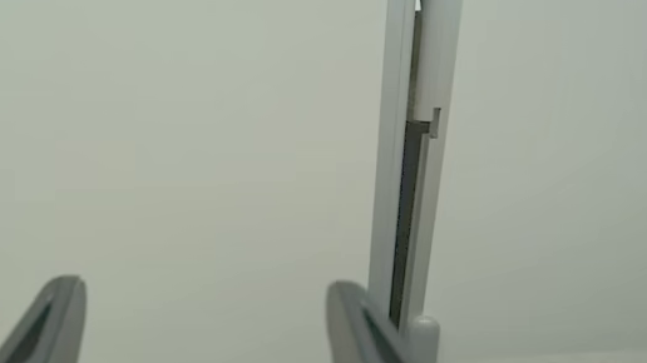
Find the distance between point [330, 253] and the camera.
approximately 29.3 in
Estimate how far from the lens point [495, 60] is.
approximately 28.5 in
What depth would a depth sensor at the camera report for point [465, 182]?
approximately 29.7 in
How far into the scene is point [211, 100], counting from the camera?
approximately 26.4 in
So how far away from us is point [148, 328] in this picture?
approximately 28.4 in
